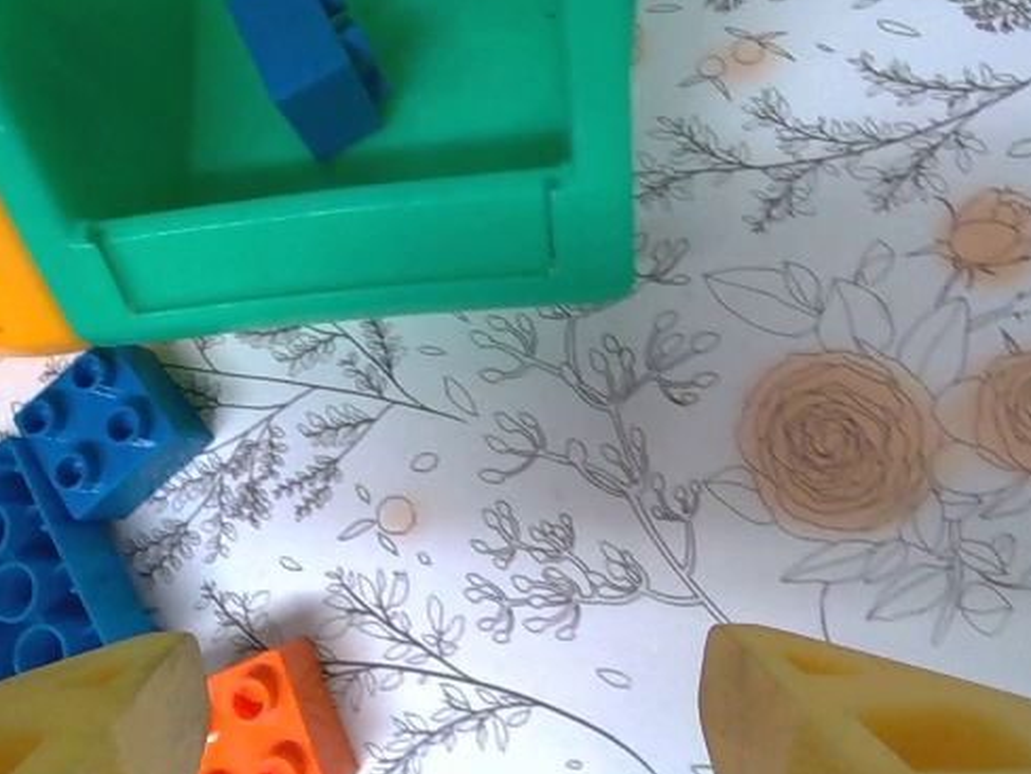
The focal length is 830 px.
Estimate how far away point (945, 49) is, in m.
0.18
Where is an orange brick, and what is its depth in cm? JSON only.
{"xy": [260, 745], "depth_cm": 16.7}
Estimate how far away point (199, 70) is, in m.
0.22
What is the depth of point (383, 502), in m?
0.19
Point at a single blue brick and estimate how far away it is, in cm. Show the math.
Location: (307, 58)
Endpoints: (264, 85), (362, 31)
Size in the image = √((362 - 264)² + (85 - 31)²) = 112 px
Physical size ≈ 2.5 cm
Depth = focal length × physical size / size in the image = 830 × 2.5 / 112 = 18.5 cm
